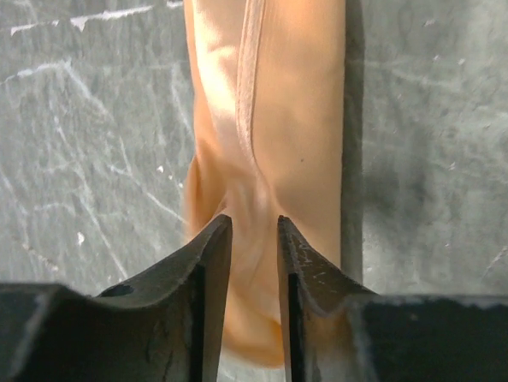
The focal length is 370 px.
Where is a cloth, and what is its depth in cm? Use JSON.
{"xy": [265, 15], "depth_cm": 15.5}
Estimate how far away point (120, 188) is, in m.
0.277
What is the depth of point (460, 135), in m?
0.138
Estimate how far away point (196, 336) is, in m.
0.082
